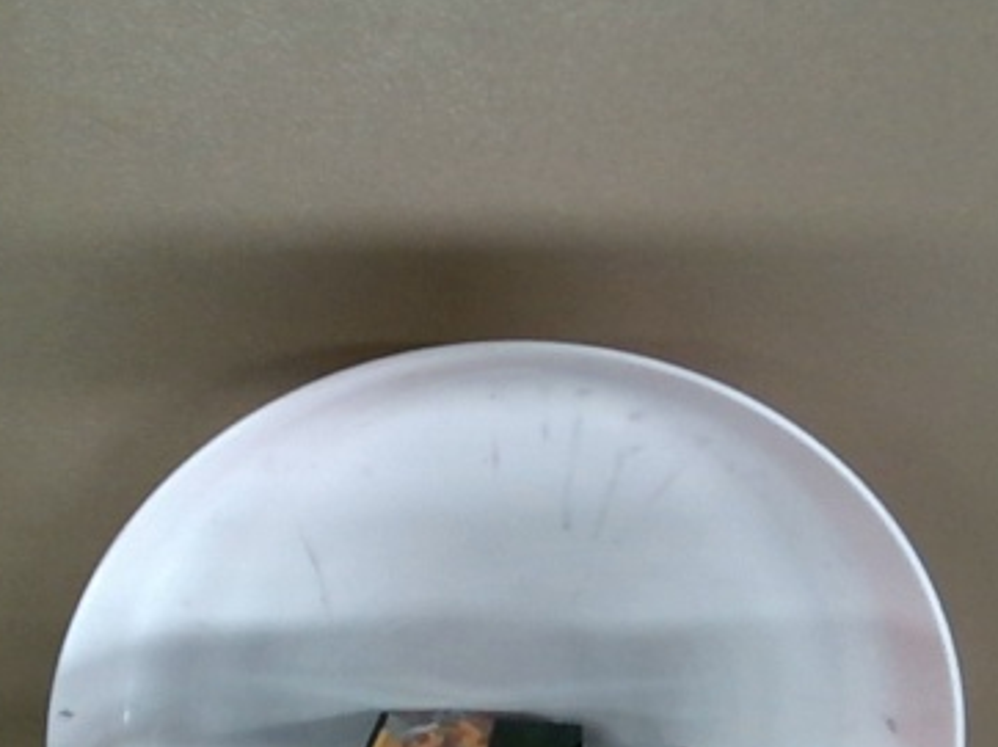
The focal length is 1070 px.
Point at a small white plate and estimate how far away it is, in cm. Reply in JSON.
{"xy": [538, 527], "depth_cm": 21.9}
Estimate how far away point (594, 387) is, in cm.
20.8
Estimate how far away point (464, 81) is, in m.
0.20
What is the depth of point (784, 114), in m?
0.20
